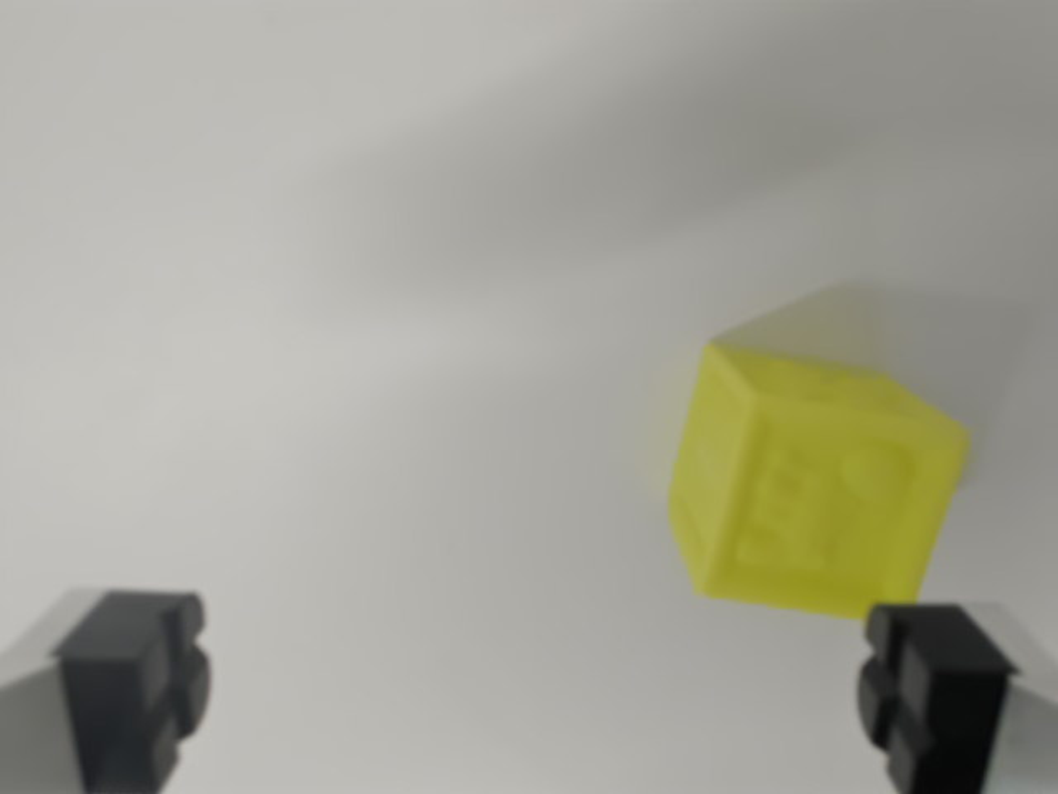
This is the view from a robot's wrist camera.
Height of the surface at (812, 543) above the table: 5.3 centimetres.
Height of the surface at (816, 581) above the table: 5.3 centimetres.
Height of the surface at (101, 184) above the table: 0.0 centimetres.
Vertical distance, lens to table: 24.4 centimetres.
